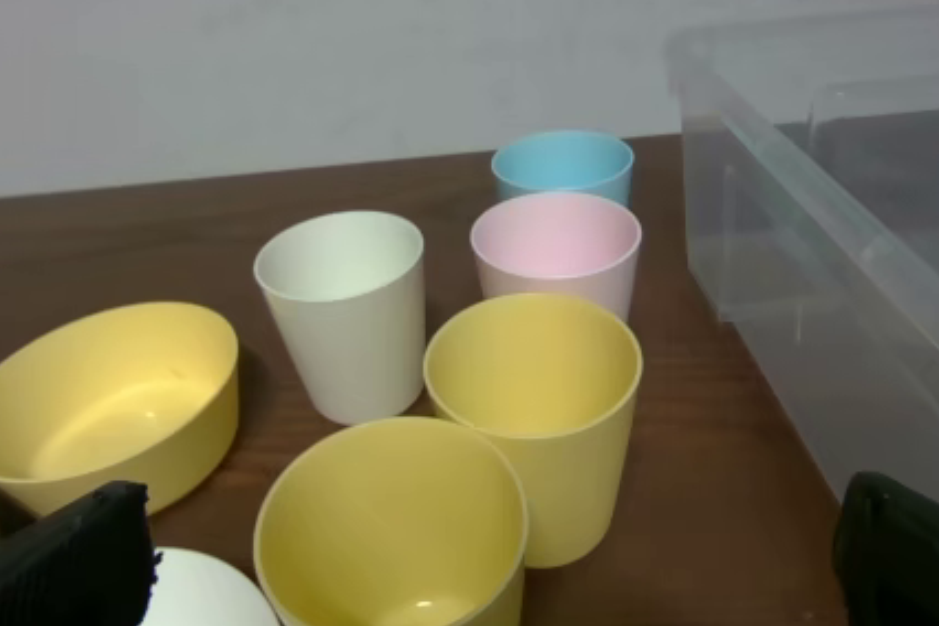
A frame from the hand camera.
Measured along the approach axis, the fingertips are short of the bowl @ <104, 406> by 0.23 m.
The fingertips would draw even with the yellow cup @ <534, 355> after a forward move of 0.18 m.
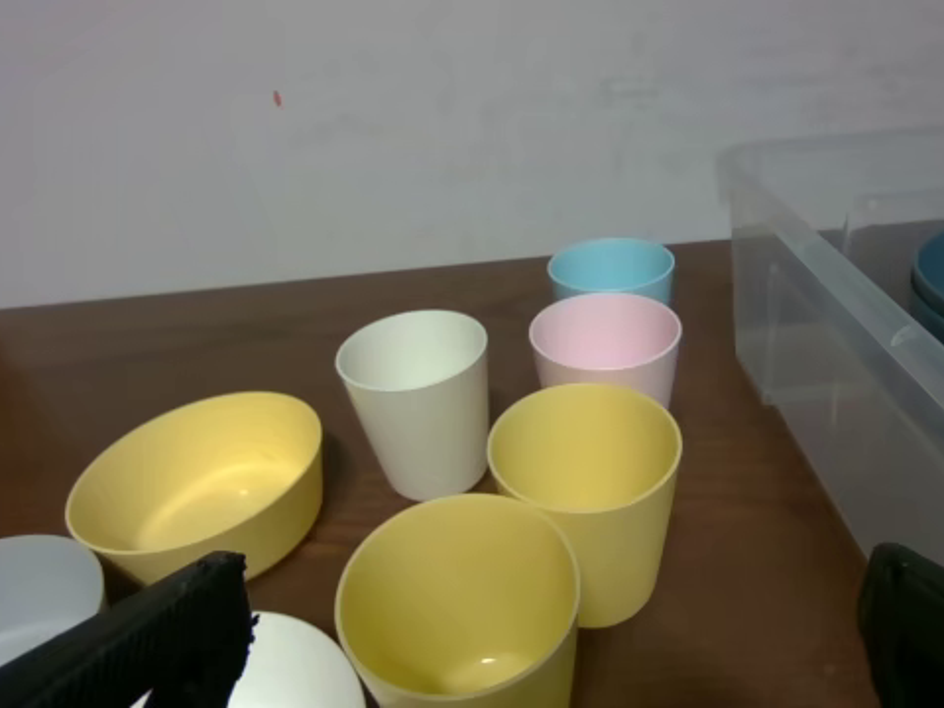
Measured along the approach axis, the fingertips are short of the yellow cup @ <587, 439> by 0.18 m.
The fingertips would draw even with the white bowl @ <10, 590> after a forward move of 0.14 m.
